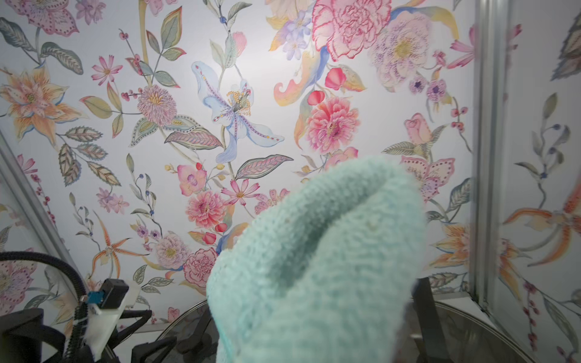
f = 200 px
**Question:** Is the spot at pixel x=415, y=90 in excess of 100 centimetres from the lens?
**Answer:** no

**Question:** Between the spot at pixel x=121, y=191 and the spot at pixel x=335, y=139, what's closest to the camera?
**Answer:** the spot at pixel x=335, y=139

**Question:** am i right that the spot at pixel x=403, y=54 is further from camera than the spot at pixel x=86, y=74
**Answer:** no

